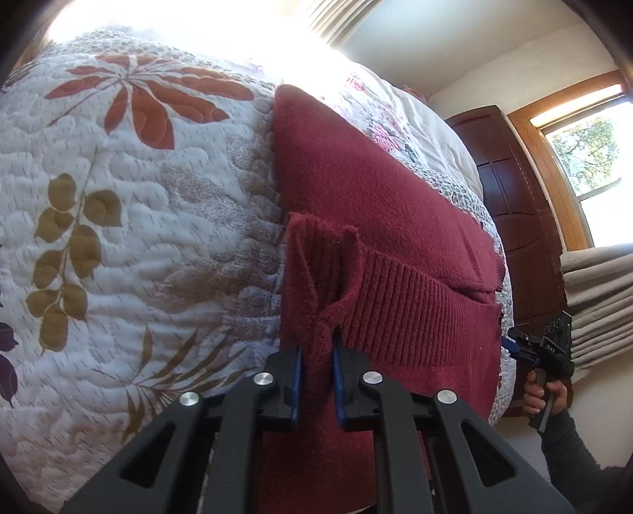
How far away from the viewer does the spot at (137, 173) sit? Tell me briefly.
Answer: The camera is 0.112 m from the spot at (137, 173).
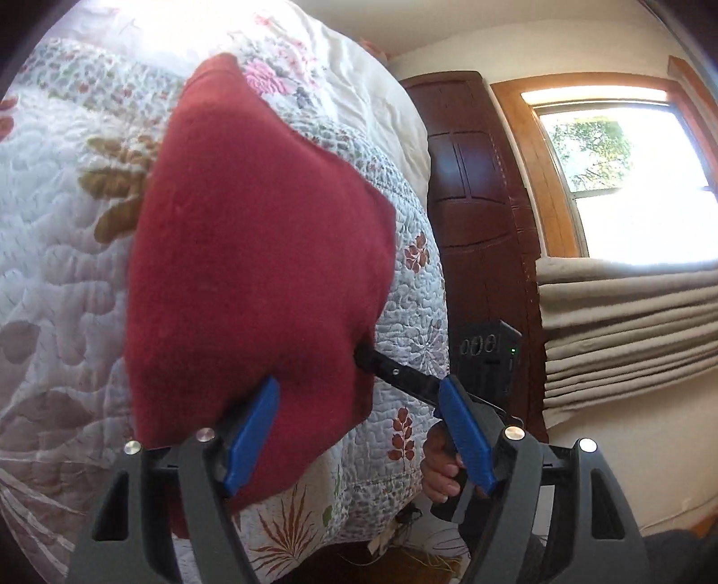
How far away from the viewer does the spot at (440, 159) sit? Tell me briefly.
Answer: The camera is 0.997 m from the spot at (440, 159).
